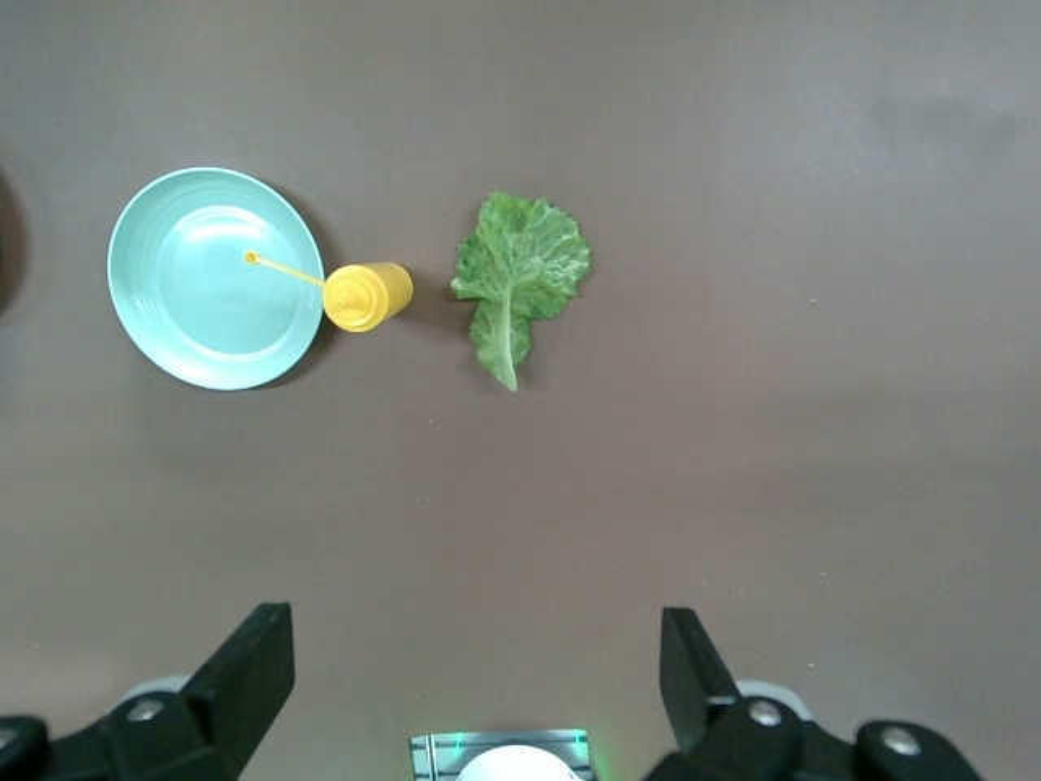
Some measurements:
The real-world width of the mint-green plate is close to 16.4 centimeters.
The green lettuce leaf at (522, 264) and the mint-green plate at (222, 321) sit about 29.1 centimeters from each other.
